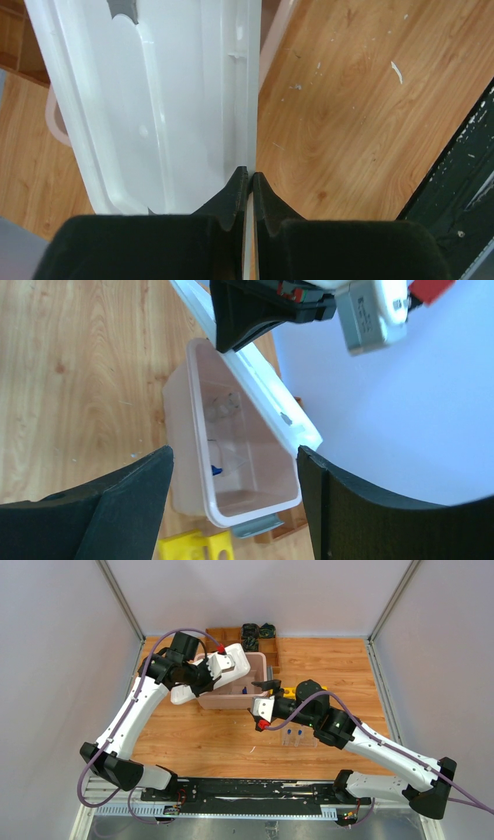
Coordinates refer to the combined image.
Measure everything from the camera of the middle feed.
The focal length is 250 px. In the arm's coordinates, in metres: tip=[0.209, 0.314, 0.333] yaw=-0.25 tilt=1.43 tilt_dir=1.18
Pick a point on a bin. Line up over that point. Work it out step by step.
Bin: pixel (197, 426)
Going straight down, the gripper lands at: (81, 509)
Gap right in the picture ≈ 0.079 m
Gap up in the picture ≈ 0.104 m
Picture right, in the arm's axes = (cos(yaw), sin(yaw)) = (cos(-0.25), sin(-0.25)) = (0.969, -0.247)
Picture up, in the arm's axes = (-sin(yaw), cos(yaw)) = (0.247, 0.969)
Move = gap right * picture right + gap up * picture up = 0.079 * (0.969, -0.247) + 0.104 * (0.247, 0.969) = (0.102, 0.081) m
Goal = tip + move = (0.209, 0.314) + (0.102, 0.081) = (0.311, 0.395) m
Length of the move = sqrt(0.102^2 + 0.081^2) = 0.130 m
Lined up before the move (within 0.02 m)? 0.130 >= 0.02, so no
